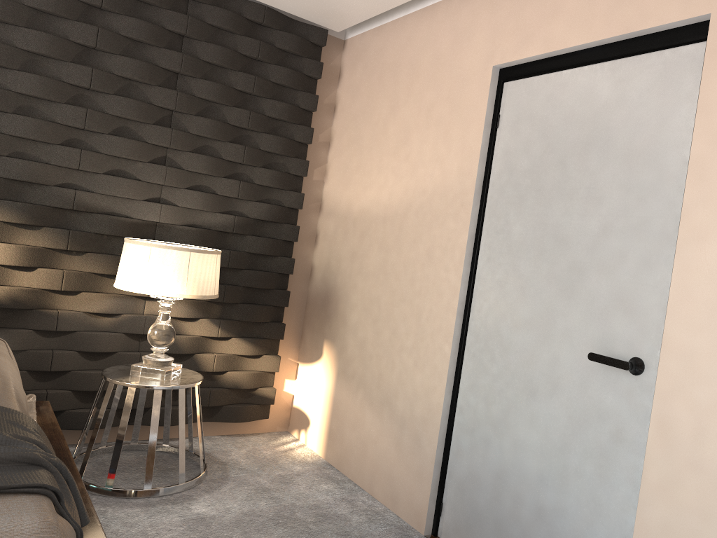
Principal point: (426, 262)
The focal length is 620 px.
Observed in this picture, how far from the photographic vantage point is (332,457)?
3429 millimetres

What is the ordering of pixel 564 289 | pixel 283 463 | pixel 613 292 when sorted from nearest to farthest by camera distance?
pixel 613 292, pixel 564 289, pixel 283 463

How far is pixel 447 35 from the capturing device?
3003mm

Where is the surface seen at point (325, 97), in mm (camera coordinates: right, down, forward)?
(-630, -1036, 3849)

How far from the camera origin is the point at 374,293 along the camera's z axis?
3.27 metres

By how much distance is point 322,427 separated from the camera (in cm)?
356

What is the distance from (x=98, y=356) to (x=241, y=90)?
5.28 feet

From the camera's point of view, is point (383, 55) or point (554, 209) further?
point (383, 55)

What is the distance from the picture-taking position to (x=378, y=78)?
349cm

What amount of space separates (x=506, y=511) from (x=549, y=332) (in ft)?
2.40

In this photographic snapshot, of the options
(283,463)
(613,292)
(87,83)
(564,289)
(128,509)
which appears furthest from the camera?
(283,463)

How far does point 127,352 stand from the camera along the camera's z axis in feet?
10.6

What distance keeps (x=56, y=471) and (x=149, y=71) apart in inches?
89.3

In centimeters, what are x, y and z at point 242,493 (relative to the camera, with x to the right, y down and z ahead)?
(-86, 108, 288)

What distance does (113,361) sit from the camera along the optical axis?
3.19m

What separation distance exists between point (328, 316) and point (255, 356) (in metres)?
0.50

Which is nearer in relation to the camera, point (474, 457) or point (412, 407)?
point (474, 457)

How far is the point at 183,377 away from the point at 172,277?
0.54 metres

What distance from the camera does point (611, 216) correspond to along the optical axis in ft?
7.15

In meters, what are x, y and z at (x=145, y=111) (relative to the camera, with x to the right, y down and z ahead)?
(-1.44, -0.78, 3.15)

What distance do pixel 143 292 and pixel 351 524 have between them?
137cm

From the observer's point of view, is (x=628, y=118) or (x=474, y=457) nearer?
(x=628, y=118)

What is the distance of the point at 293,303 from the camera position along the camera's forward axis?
12.6ft
